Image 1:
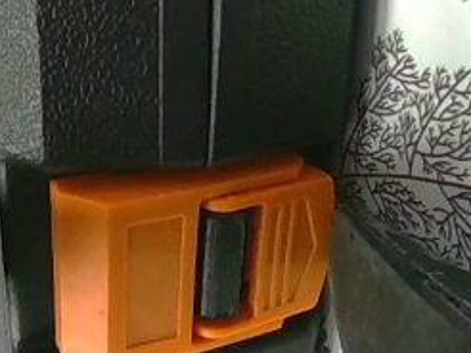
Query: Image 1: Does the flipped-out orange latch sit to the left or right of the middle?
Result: left
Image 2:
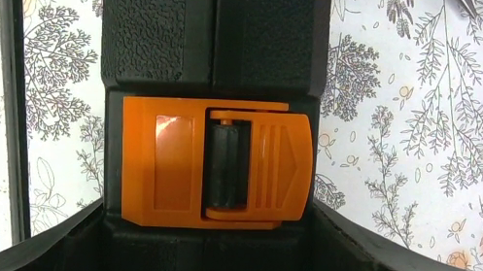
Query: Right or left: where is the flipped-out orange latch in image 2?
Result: left
